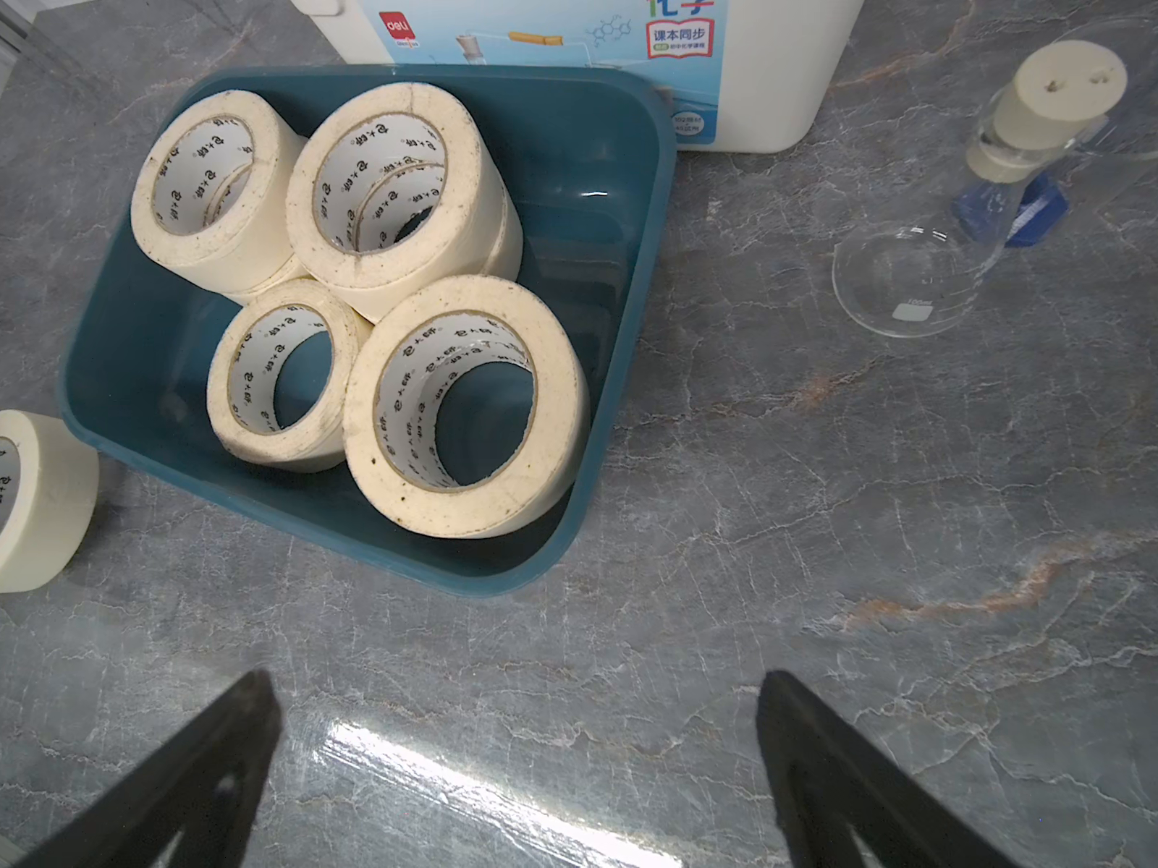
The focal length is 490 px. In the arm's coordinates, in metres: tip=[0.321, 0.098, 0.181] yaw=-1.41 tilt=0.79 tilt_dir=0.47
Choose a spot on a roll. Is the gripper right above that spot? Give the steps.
Roll: pixel (475, 320)
Going straight down, the gripper lands at: (610, 622)
Gap right in the image: about -0.050 m
Gap up in the image: about 0.131 m
Image right, in the arm's axes = (cos(yaw), sin(yaw)) = (cos(-1.41), sin(-1.41)) = (0.160, -0.987)
Image up, in the arm's axes = (-sin(yaw), cos(yaw)) = (0.987, 0.160)
Move = gap right * image right + gap up * image up = -0.050 * (0.160, -0.987) + 0.131 * (0.987, 0.160) = (0.121, 0.070) m
New position = tip + move = (0.321, 0.098) + (0.121, 0.070) = (0.442, 0.168) m
Distance to move = sqrt(0.121^2 + 0.070^2) = 0.140 m
Lined up (within 0.02 m)? 0.140 >= 0.02, so no
